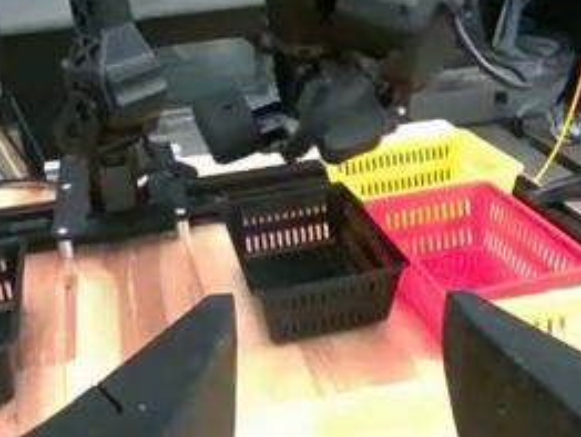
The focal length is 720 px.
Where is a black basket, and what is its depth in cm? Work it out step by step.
Position in the image: (327, 256)
Edges: (246, 282), (387, 240)
Apparent size = √((387 − 246)² + (282 − 240)²) = 147 px
Physical size ≈ 11.9 cm
Depth = focal length × physical size ÷ apparent size = 720 × 11.9 ÷ 147 = 58.3 cm
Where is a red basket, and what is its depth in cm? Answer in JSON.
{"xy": [480, 245], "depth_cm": 60.5}
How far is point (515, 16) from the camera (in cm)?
297.8
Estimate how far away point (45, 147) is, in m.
1.00
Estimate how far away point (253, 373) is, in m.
0.48
